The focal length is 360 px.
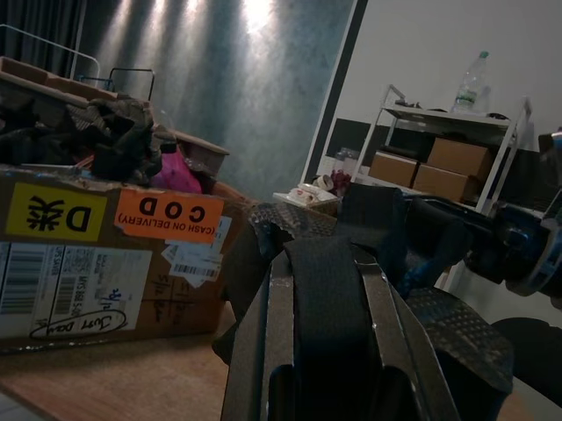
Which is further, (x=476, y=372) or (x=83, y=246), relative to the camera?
(x=83, y=246)

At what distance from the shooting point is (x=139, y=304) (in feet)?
1.312

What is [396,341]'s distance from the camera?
66mm

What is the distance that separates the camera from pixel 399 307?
0.075 metres

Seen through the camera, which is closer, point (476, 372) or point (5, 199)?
point (476, 372)

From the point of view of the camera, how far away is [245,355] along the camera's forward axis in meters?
0.067

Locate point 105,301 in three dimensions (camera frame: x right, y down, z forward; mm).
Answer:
(-190, 99, 376)

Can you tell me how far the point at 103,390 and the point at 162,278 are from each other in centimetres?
12.8

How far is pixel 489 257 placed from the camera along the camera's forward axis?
0.294 meters

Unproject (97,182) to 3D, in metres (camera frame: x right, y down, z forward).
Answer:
(-0.186, -0.026, 0.351)

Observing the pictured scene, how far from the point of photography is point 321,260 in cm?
8.6

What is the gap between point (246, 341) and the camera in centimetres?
6.9

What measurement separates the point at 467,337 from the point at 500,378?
0.048ft

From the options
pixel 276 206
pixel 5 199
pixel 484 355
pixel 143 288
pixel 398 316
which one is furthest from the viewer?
pixel 143 288

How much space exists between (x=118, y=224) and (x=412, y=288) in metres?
0.328

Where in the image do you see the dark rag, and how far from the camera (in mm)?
(126, 140), 385 mm

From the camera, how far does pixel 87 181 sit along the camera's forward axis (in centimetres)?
34.4
